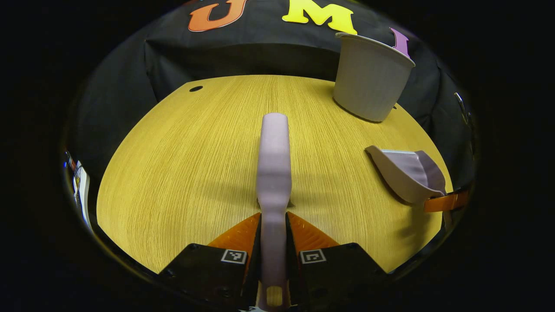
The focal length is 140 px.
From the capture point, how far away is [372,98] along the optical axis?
0.231 metres

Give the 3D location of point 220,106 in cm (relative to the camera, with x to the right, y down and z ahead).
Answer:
(-13.3, -13.6, 28.1)

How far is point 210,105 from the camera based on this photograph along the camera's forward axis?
0.926 ft

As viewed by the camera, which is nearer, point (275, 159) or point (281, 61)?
point (275, 159)

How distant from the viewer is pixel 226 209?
14.4 cm

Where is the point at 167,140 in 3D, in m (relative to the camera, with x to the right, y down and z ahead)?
(-0.218, -0.038, 0.206)

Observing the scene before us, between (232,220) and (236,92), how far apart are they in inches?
14.01

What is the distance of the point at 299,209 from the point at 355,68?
325 mm

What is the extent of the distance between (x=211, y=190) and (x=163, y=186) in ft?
0.285

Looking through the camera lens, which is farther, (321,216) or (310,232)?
(321,216)

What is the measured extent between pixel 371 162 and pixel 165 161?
0.358m

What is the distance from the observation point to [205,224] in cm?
12.9

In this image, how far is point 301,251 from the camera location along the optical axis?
7.1 cm

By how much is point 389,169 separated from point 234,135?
0.840 feet

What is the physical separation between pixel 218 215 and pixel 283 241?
0.084 m

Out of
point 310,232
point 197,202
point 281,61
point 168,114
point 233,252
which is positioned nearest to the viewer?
point 233,252

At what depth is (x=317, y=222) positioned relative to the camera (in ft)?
0.461

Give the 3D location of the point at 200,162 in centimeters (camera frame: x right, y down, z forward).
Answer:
(-11.4, 0.8, 18.3)

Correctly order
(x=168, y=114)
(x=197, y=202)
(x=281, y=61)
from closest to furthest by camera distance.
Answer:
(x=197, y=202) → (x=168, y=114) → (x=281, y=61)

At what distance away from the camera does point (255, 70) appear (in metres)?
0.450

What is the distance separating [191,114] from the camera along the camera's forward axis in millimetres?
261

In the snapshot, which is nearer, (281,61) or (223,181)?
(223,181)

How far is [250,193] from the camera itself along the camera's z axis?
161mm
